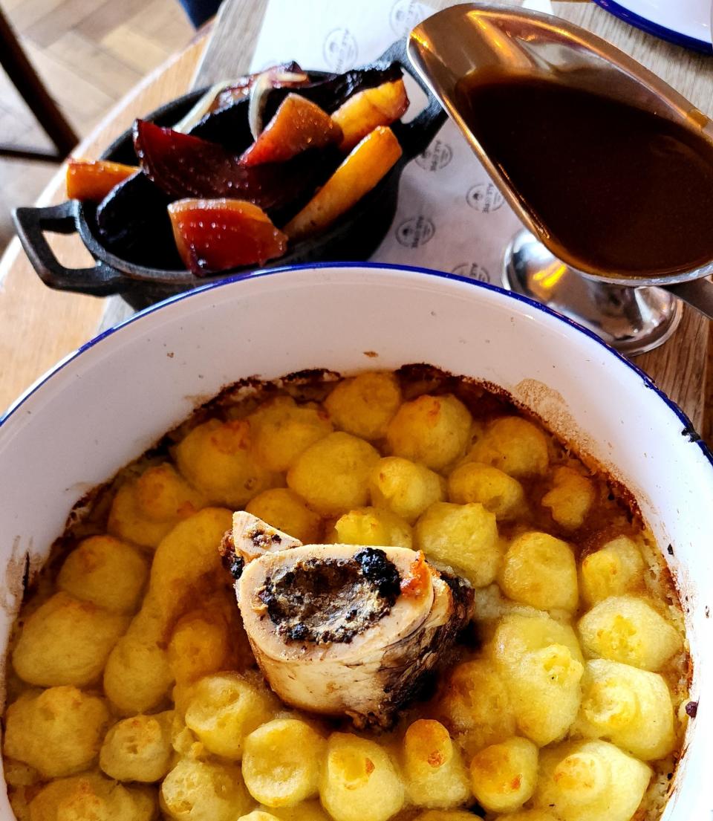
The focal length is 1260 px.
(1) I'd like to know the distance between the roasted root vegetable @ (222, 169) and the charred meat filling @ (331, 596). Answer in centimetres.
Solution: 21.0
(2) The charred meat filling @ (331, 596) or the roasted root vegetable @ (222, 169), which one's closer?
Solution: charred meat filling
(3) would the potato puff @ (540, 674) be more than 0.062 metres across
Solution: No.
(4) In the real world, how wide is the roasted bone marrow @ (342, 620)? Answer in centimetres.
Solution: 5.8
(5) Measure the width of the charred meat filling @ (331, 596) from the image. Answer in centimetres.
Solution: 2.8
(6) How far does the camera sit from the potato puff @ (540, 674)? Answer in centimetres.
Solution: 42.9
